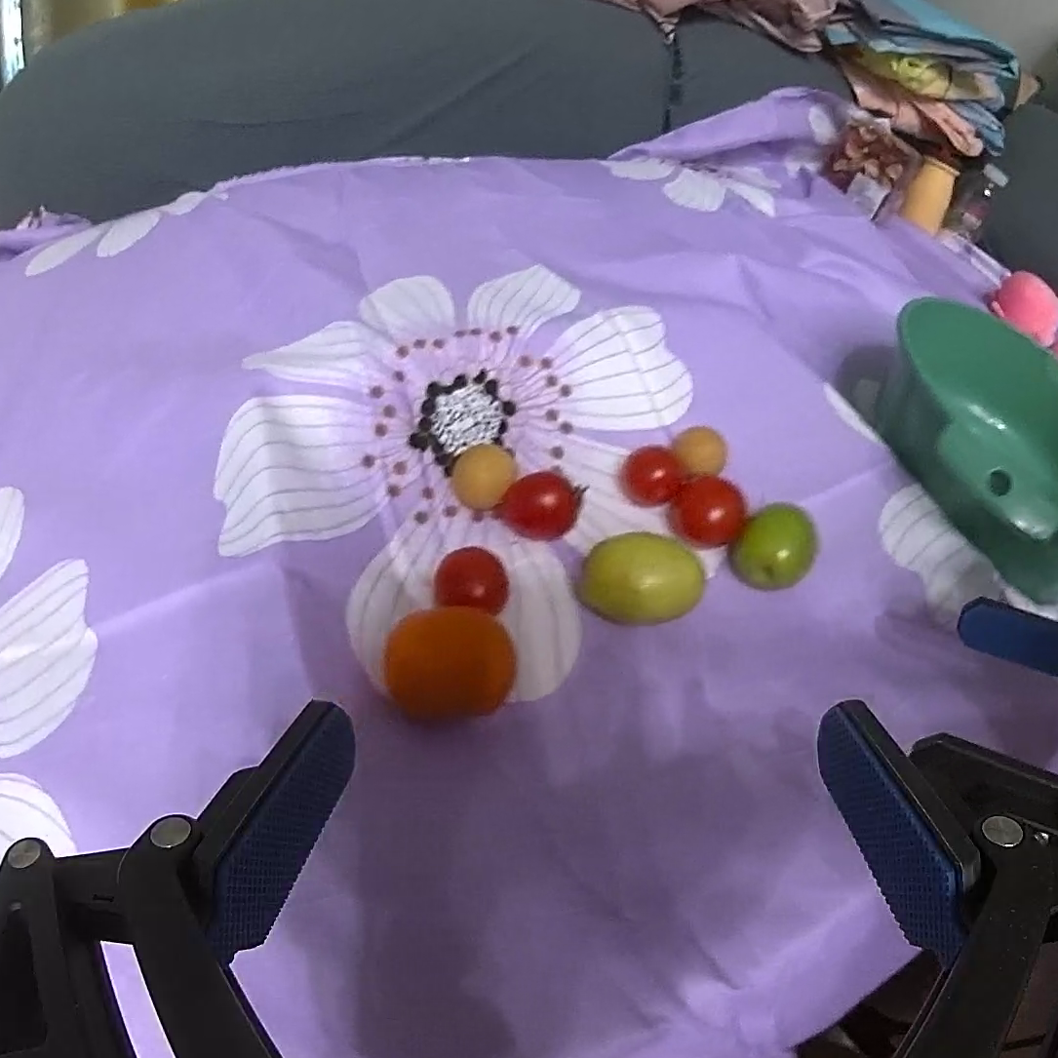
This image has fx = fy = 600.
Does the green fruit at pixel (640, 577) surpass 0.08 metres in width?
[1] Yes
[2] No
2

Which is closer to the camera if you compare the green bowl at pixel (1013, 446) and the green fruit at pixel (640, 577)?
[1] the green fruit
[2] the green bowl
1

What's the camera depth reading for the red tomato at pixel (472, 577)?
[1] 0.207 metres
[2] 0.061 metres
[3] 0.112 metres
1

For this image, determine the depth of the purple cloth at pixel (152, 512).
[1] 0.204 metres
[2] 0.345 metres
1

